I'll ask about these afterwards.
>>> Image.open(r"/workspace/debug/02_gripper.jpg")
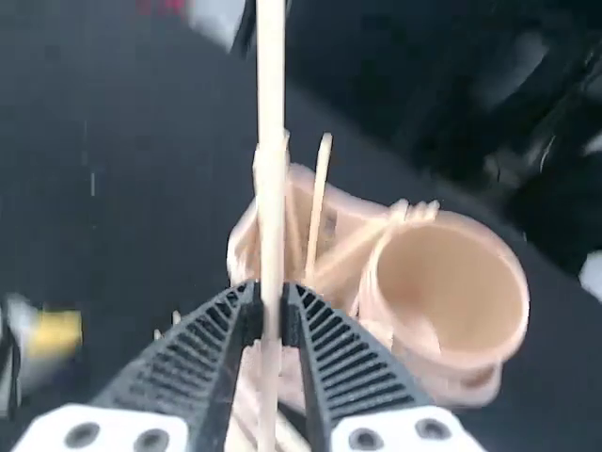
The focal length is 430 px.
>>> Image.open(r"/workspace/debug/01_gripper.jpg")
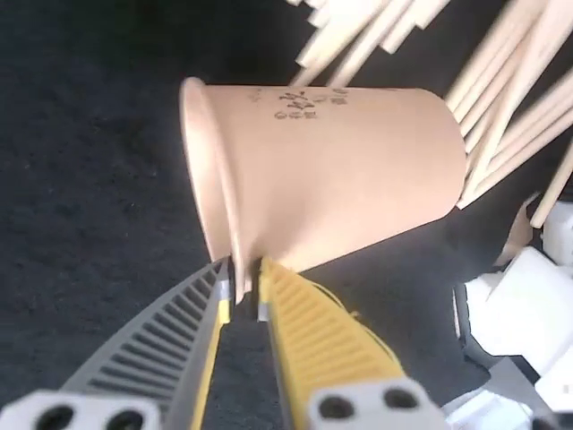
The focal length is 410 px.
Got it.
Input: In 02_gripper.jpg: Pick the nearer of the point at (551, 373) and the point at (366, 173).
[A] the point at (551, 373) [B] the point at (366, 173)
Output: A
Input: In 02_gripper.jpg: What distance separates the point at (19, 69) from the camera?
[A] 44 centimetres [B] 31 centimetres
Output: A
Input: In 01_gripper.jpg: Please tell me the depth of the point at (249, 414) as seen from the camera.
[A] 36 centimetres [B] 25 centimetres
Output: B
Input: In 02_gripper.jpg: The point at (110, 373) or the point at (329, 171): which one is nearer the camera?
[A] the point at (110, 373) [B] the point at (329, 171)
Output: A
